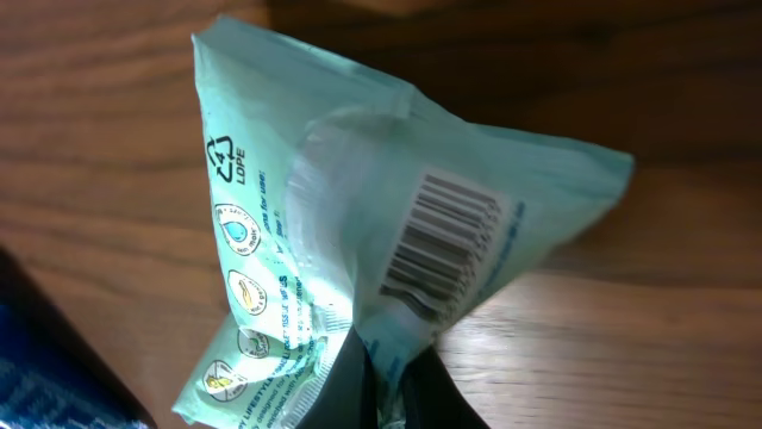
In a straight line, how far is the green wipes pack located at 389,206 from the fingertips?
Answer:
Approximately 40 millimeters.
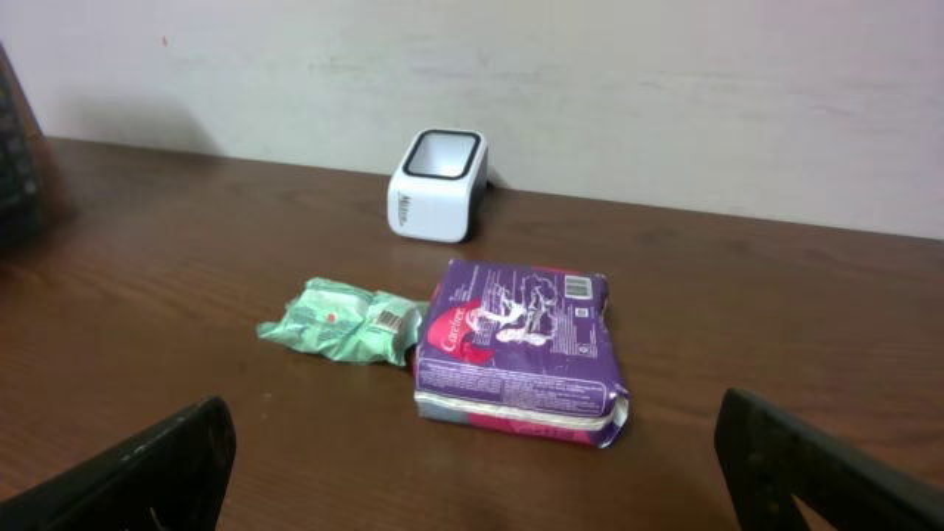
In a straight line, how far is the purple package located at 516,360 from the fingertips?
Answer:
Approximately 183 millimeters.
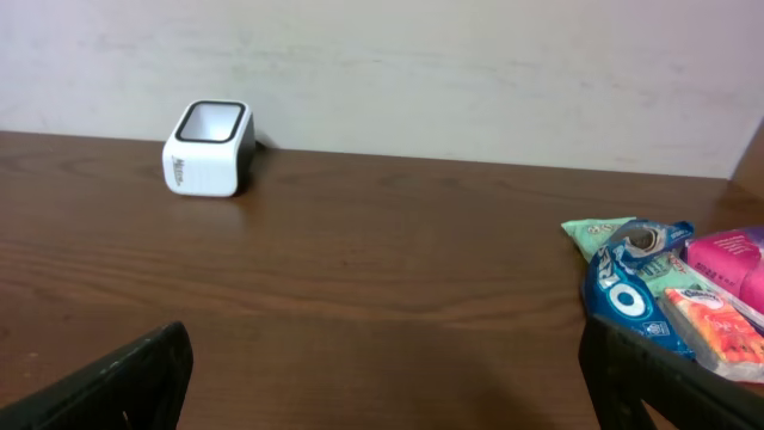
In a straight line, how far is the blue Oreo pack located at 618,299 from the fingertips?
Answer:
Approximately 293 millimeters.
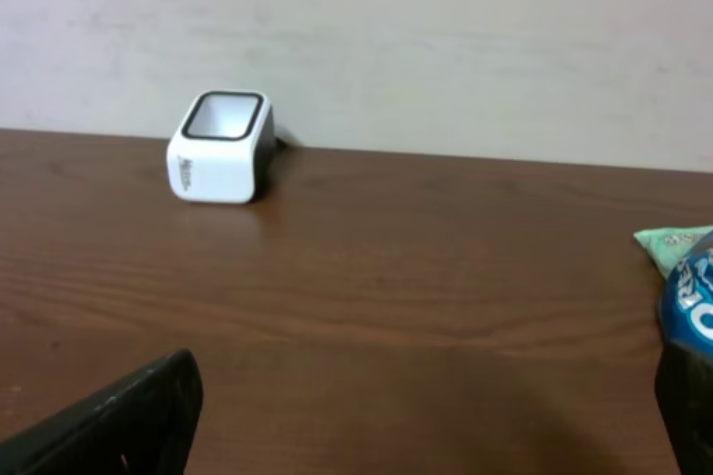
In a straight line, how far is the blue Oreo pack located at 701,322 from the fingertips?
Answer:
Approximately 293 millimeters.
